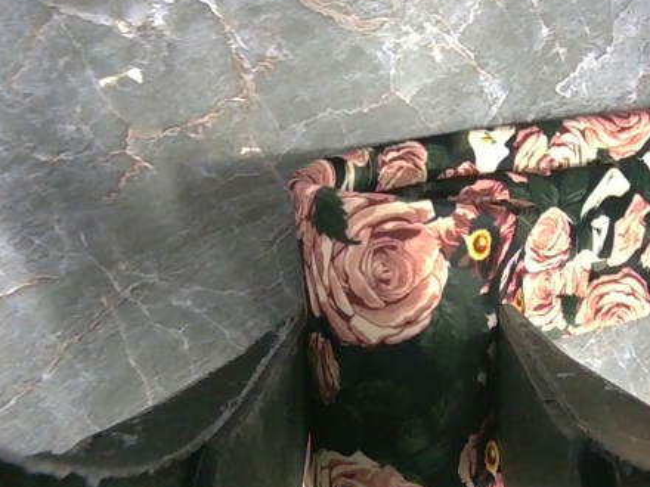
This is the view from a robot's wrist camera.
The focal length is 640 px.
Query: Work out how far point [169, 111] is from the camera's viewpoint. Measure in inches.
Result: 6.0 in
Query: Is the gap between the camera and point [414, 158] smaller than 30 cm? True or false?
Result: true
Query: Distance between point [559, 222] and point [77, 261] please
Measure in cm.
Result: 13.5 cm
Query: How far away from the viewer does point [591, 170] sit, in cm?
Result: 19.8 cm
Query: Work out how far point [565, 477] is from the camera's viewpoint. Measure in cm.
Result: 7.2 cm
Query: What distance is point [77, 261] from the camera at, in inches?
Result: 5.9 in
